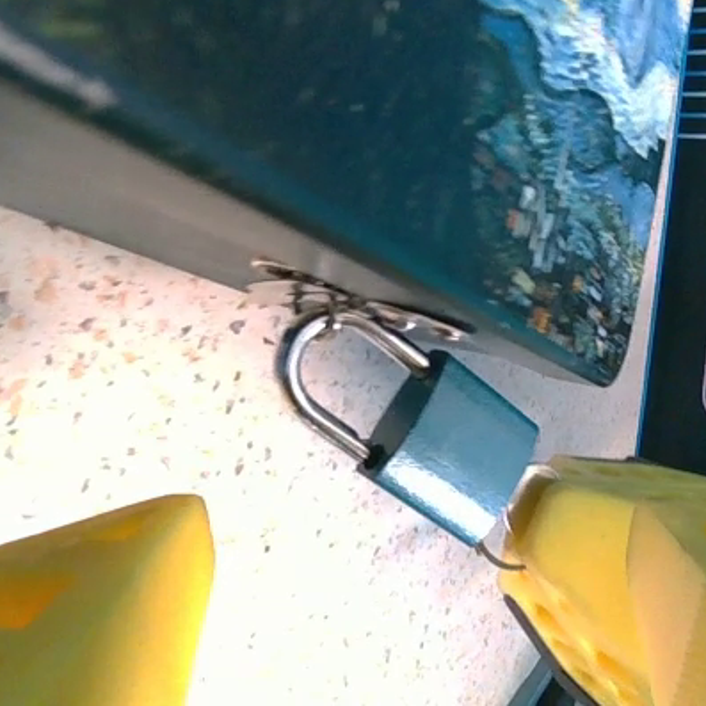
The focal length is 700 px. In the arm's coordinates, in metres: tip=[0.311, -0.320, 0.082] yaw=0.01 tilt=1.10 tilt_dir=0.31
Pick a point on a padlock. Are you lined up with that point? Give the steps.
Padlock: at (450, 447)
Going straight down, the gripper lands at: (85, 427)
Offset right in the picture ≈ 0.018 m
Offset up in the picture ≈ 0.004 m
Picture right, in the arm's axes = (cos(yaw), sin(yaw)) = (cos(0.01), sin(0.01)) = (1.000, 0.010)
Picture up, in the arm's axes = (-sin(yaw), cos(yaw)) = (-0.010, 1.000)
Move = offset right × picture right + offset up × picture up = 0.018 × (1.000, 0.010) + 0.004 × (-0.010, 1.000) = (0.018, 0.004) m
New position = tip + move = (0.311, -0.320) + (0.018, 0.004) = (0.329, -0.316) m
Length of the move = √(0.018² + 0.004²) = 0.018 m
Lined up (within 0.02 m)? 0.018 < 0.02, so yes
